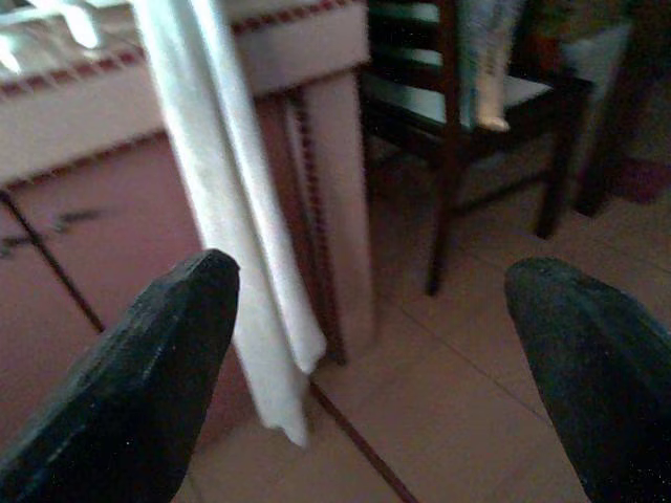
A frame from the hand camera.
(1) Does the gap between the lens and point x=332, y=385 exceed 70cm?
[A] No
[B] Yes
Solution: [B] Yes
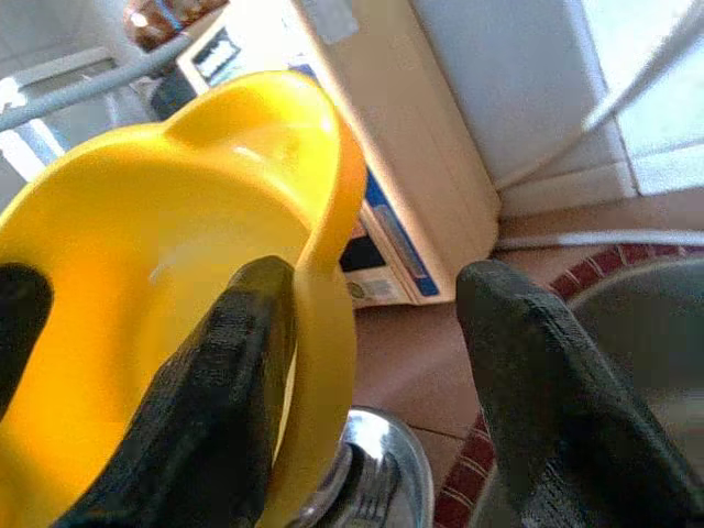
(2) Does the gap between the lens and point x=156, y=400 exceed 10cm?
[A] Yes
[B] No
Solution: [B] No
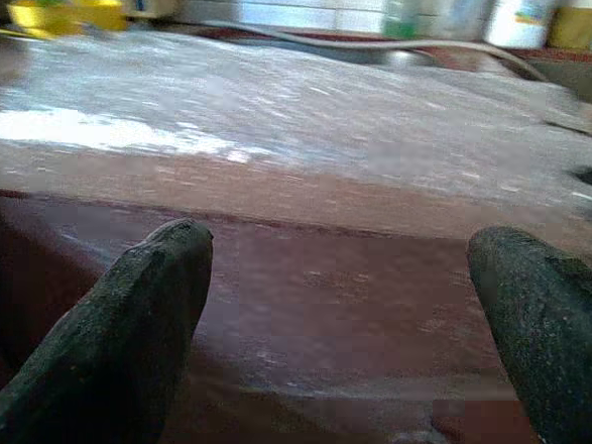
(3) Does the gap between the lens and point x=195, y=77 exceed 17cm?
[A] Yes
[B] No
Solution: [A] Yes
